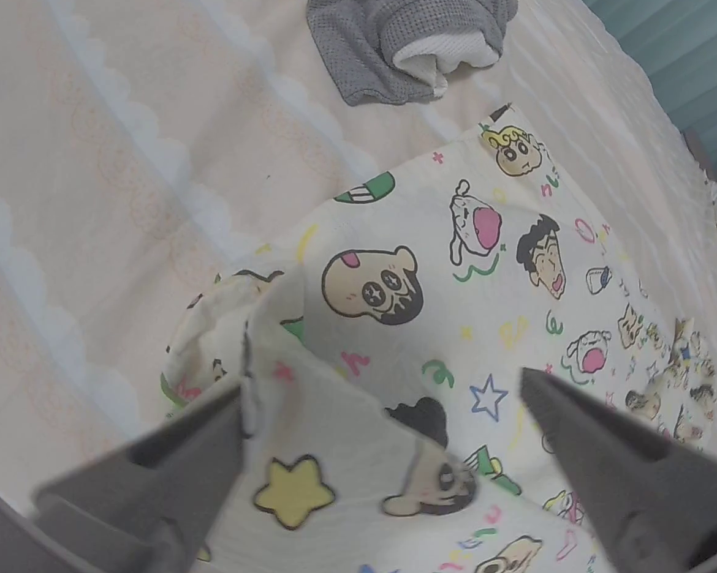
how far away is pixel 316,179 from the camera in this shot
Round it. Answer: 15 centimeters.
From the viewpoint of this shot, is pixel 609,332 under 40 centimeters away? (Y/N) Answer: Y.
What's farther from the viewpoint: pixel 661,160 or pixel 363,354? Answer: Pixel 661,160.
does pixel 265,183 sit closer to the lens than pixel 454,74 does
(Y/N) Answer: Y.
Need depth of pixel 249,185 from the camera. Round it. Answer: 14 centimeters.
how far apart pixel 265,183 and pixel 609,332
Round it. Answer: 27 centimeters.
how far apart pixel 454,74 and pixel 363,354
Round it. Answer: 22 centimeters.
